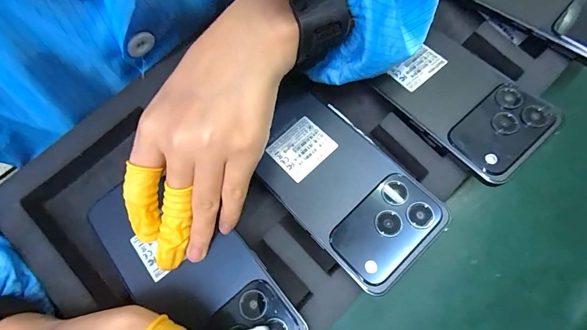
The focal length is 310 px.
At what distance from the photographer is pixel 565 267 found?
23.1 centimetres

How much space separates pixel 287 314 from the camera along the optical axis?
0.186m

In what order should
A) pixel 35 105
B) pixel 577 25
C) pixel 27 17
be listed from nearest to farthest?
pixel 27 17 → pixel 35 105 → pixel 577 25

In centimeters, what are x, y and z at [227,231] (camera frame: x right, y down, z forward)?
(-4.3, 4.3, 20.2)

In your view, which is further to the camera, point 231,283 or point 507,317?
point 507,317

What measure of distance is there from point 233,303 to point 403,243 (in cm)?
11.1

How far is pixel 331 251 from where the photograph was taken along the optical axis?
0.197 meters

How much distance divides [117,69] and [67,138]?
62 mm

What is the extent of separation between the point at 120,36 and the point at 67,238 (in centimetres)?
14.7

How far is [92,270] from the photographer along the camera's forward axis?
8.56 inches

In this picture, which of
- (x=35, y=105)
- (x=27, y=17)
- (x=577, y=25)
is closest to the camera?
(x=27, y=17)

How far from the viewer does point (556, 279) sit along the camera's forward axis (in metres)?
0.229

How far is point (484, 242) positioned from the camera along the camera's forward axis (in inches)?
9.27

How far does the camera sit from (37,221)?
8.17 inches

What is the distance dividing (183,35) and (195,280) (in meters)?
0.174

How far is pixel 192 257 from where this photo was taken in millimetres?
198

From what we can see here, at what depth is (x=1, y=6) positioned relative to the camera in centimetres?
15.4

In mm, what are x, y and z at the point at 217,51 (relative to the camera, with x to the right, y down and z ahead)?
(-42, -62, 170)

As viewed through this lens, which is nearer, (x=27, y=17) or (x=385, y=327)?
(x=27, y=17)

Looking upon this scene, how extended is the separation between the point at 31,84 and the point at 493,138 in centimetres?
30.3

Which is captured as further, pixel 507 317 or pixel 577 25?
pixel 577 25

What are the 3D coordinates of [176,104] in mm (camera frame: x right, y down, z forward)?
(-62, -32, 164)

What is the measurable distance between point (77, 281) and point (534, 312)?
0.312m
